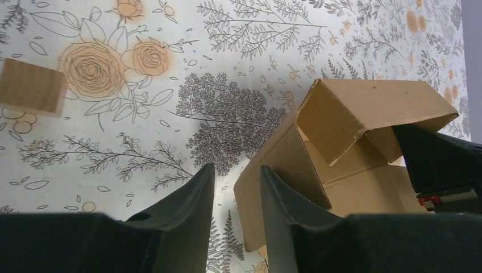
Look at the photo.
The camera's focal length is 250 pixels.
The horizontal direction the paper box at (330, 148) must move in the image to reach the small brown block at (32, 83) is left.
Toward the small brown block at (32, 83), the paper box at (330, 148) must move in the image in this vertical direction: up.
